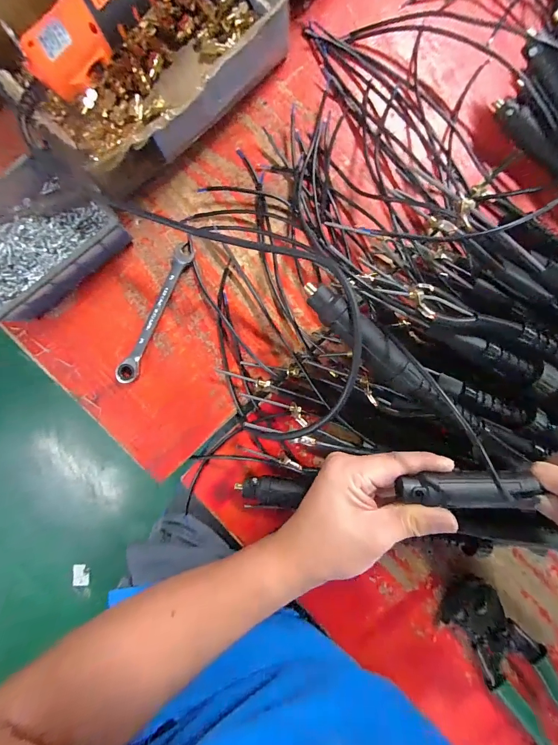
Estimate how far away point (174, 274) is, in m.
0.34
